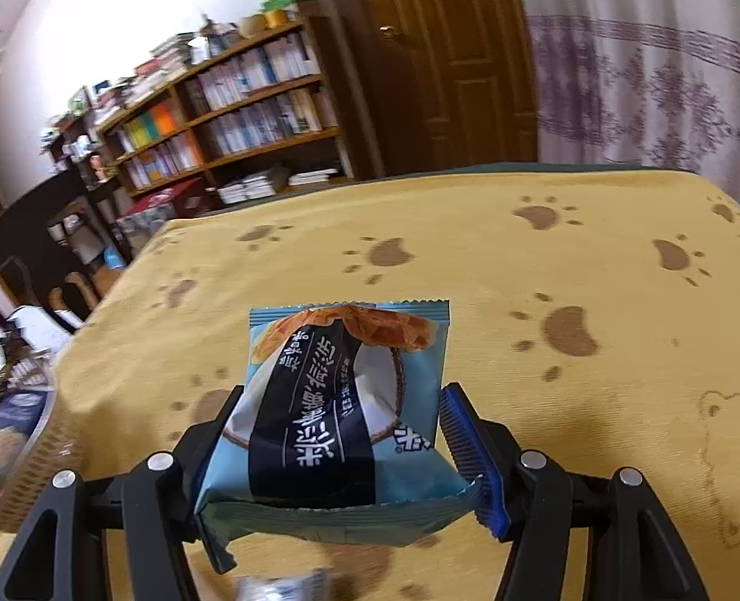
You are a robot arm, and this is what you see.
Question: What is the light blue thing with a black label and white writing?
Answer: A sealed snack packet.

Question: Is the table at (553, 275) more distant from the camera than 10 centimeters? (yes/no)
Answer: yes

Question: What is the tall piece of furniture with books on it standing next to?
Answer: It is standing next to a brown wooden door.

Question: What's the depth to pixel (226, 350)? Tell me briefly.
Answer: That's 26.7 centimeters.

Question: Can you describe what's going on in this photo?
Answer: A black gripper is holding a blue snack packet over a table covered with a yellow paw-print cloth. Behind it are a full bookcase, a brown wooden door and a pale curtain with a purple pattern. A dark chair and part of a woven basket can be seen on the left.

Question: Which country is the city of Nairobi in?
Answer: Nairobi is in Kenya.

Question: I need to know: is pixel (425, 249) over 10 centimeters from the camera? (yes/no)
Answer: yes

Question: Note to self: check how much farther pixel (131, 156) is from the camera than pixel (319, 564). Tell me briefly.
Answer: About 162.2 centimeters further away.

